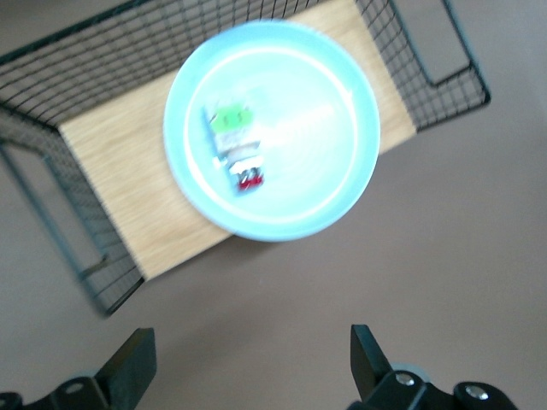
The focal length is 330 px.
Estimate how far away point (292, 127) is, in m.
0.30
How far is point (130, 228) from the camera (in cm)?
28.3
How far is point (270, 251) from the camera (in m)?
0.46
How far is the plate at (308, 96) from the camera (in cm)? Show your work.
Actual size ≈ 18.9 cm
Opposite edges: (271, 20), (271, 241)
Size in pixels = 241 − 20 = 221 px
Depth = focal length × actual size / size in pixels = 330 × 18.9 / 221 = 28.2 cm
